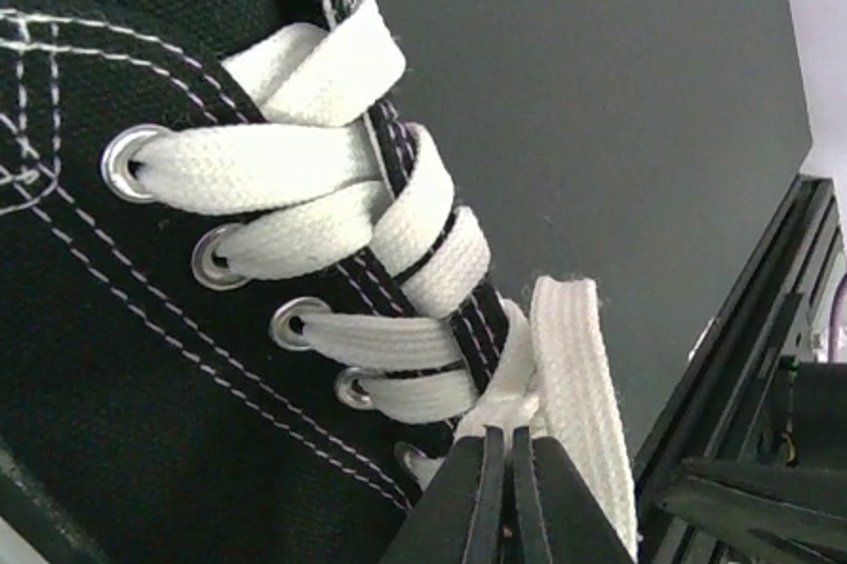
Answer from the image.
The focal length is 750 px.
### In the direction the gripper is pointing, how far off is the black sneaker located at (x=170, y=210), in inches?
0.4

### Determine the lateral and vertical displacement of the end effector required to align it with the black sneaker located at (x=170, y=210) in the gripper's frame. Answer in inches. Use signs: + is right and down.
-1.6, -1.3

